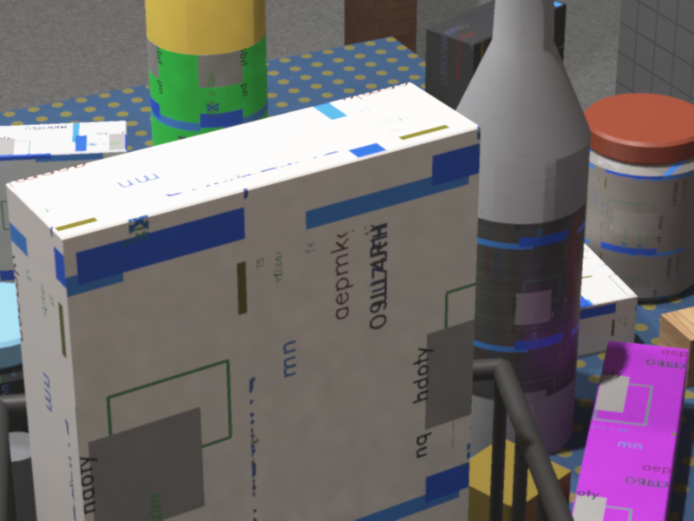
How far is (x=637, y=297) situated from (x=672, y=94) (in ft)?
1.823

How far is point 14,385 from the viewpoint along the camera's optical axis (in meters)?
0.989

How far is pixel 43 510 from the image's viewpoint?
84.9 centimetres

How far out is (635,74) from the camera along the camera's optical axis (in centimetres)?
178.4

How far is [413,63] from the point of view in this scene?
1.621 metres

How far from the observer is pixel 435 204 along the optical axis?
2.735 feet

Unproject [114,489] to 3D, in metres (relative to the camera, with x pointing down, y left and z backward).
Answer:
(0.092, 0.093, -0.807)

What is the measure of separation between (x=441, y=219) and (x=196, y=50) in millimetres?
449

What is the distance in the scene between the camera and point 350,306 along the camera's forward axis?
83.3 cm

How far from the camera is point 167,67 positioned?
4.152 ft

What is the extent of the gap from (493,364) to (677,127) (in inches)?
13.56

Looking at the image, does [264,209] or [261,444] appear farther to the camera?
[261,444]

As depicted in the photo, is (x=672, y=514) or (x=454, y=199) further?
(x=672, y=514)

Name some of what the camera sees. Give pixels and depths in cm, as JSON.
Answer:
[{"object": "jar", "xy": [643, 191], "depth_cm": 124.0}]

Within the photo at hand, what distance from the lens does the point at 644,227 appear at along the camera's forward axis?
1.252m

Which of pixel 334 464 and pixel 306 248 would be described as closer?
pixel 306 248

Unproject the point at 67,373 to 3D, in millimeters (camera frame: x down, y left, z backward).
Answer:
(44, 108, -778)

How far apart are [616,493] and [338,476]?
21.6 cm
